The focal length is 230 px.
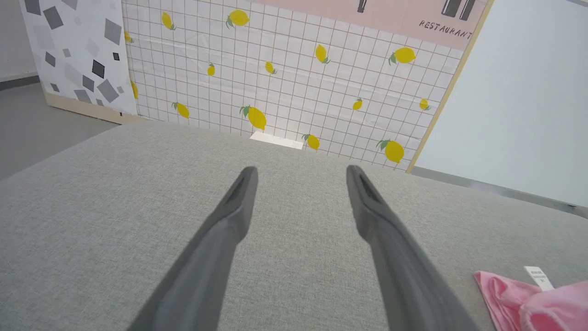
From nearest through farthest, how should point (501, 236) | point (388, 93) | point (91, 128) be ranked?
1. point (501, 236)
2. point (388, 93)
3. point (91, 128)

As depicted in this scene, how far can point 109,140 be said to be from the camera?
34.9cm

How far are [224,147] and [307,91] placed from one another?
1.652 feet

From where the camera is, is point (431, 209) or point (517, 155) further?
point (517, 155)

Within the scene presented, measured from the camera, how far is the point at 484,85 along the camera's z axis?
2.791 ft

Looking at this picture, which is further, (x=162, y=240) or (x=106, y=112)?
(x=106, y=112)

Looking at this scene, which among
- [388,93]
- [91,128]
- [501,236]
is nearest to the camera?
[501,236]

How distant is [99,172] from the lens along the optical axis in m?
0.278

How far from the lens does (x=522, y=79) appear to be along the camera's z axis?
32.28 inches

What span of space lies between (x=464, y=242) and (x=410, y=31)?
2.102 feet

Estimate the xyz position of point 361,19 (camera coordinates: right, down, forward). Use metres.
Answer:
(0.206, -0.416, 0.679)

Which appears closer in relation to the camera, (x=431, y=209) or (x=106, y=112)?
(x=431, y=209)

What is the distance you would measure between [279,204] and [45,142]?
1.067 m

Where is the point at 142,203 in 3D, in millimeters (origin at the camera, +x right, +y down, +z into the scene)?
(-165, 50, 246)

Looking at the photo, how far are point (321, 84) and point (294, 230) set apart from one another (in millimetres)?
636

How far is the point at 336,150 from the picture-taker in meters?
0.885

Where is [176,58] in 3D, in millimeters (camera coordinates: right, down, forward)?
(-426, -360, 817)

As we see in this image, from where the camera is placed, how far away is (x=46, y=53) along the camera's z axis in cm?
87.5

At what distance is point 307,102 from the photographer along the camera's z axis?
2.696 ft

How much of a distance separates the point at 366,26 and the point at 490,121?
669mm

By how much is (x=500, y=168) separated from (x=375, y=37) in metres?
0.848

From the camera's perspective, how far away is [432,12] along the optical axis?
64.5 cm

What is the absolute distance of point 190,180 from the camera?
28.9 centimetres
